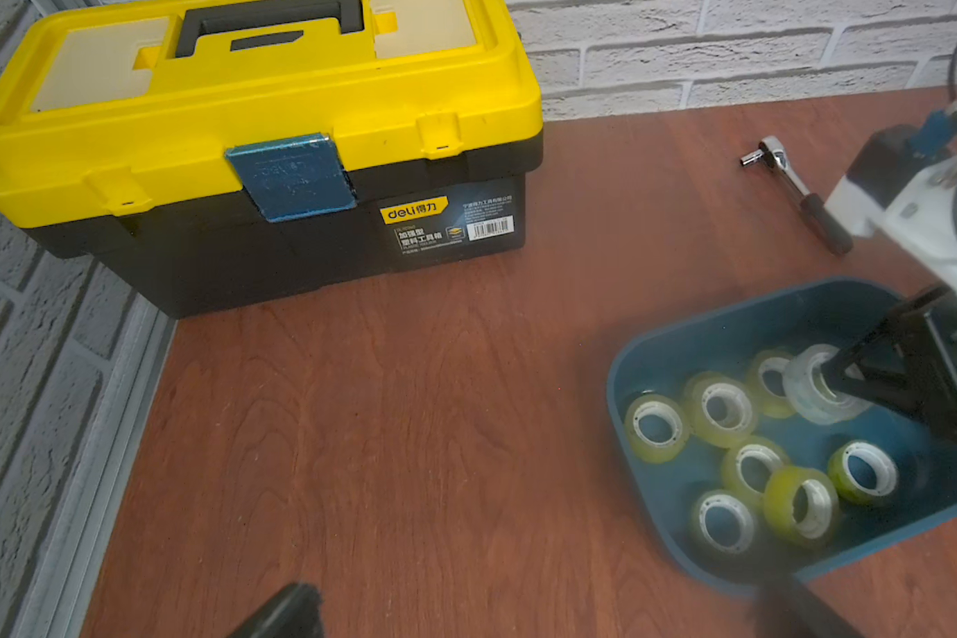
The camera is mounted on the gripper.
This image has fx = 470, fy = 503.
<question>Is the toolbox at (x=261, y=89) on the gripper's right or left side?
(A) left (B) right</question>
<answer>(A)</answer>
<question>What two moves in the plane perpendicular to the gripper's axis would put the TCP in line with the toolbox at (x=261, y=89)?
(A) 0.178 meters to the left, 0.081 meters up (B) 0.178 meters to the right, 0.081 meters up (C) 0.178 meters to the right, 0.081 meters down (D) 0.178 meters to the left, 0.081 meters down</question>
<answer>(A)</answer>
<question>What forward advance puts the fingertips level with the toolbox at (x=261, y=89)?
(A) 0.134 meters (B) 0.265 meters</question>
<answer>(B)</answer>
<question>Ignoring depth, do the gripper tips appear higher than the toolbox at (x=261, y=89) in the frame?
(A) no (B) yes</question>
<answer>(A)</answer>
